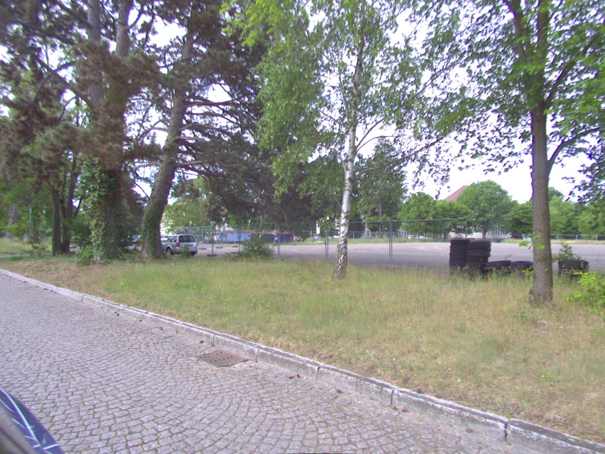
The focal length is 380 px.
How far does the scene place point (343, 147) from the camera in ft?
33.8

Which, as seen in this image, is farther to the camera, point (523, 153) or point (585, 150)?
point (523, 153)

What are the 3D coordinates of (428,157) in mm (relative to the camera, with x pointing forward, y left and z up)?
(10551, -3577, 1917)

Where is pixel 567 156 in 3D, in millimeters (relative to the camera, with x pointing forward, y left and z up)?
(6167, -4477, 1160)

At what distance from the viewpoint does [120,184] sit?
50.0 feet

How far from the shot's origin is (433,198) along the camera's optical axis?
9.42 metres

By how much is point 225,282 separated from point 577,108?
7728mm

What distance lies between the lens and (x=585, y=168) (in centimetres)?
694

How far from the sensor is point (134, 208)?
2185 cm

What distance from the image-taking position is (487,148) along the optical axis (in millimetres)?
6209

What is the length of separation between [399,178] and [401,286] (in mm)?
3164

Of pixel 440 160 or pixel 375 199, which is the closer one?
pixel 440 160

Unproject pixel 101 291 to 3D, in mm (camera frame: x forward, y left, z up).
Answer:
(9400, 4857, -1517)

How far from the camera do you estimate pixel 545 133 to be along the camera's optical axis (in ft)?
19.6

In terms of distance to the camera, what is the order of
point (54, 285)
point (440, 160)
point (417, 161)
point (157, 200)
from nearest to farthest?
point (440, 160) < point (417, 161) < point (54, 285) < point (157, 200)

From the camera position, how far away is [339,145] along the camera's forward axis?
11.3 m

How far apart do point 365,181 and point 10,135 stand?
13026mm

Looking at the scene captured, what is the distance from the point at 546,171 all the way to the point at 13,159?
1702 cm

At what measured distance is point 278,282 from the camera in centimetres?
1016

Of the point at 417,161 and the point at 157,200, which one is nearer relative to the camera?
the point at 417,161

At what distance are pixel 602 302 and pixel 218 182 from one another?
67.9 feet

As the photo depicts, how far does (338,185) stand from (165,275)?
553cm

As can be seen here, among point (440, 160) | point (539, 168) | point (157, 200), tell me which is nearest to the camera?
point (539, 168)
